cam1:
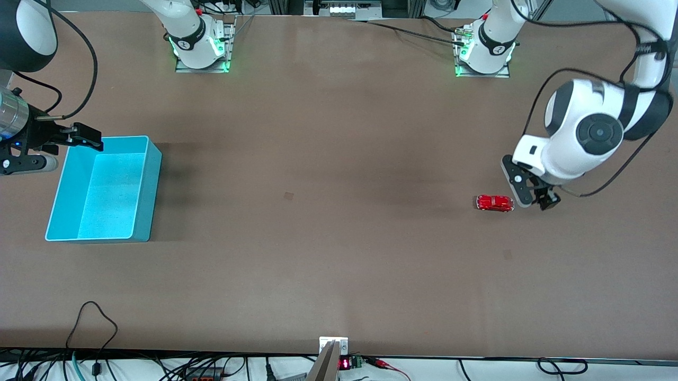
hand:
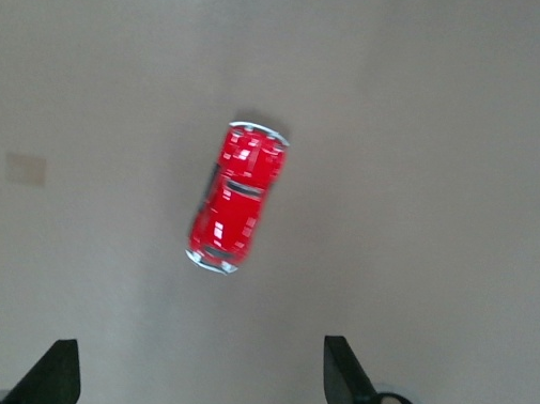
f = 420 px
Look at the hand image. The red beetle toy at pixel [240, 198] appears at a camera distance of 29 cm.
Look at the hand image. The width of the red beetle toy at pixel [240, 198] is 4 cm.
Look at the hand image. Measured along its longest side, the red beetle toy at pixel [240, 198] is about 11 cm.
